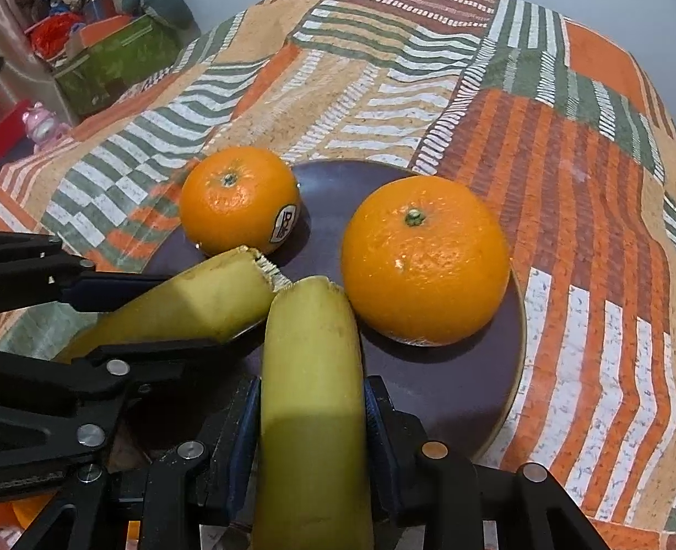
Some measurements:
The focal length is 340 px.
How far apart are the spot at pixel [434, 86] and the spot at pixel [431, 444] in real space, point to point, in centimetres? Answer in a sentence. Going straight from the spot at pixel [434, 86] to the spot at pixel [431, 444] covers 28.0 cm.
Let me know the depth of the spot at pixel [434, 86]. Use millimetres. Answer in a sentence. Looking through the camera, the spot at pixel [434, 86] is about 256 mm away.
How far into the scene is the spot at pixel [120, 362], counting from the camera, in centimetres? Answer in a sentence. From where the picture was taken, the spot at pixel [120, 362] is about 8.6 cm away.
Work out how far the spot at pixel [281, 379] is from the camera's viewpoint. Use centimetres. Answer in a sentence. Measured from the camera, the spot at pixel [281, 379] is 10.1 cm away.
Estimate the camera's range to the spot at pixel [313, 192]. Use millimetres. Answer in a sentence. In camera coordinates, the spot at pixel [313, 192] has a depth of 188 mm.
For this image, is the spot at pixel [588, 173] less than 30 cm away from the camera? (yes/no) Yes.
